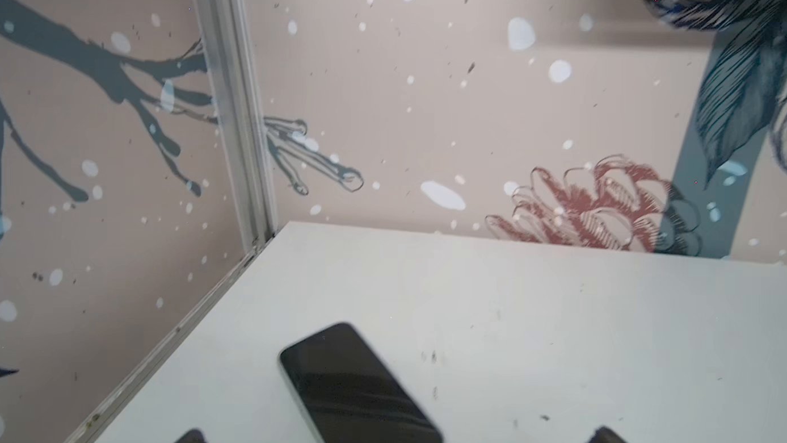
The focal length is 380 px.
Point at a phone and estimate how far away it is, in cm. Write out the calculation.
Position in the image: (381, 442)
Edges: (316, 438), (405, 391)
Span in the image = sqrt((405 - 316)^2 + (438 - 391)^2) = 101 px
True span ≈ 7.1 cm
Distance = focal length * true span / span in the image = 380 * 7.1 / 101 = 26.7 cm
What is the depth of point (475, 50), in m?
0.45
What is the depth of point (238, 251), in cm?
54.6
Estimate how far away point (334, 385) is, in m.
0.30
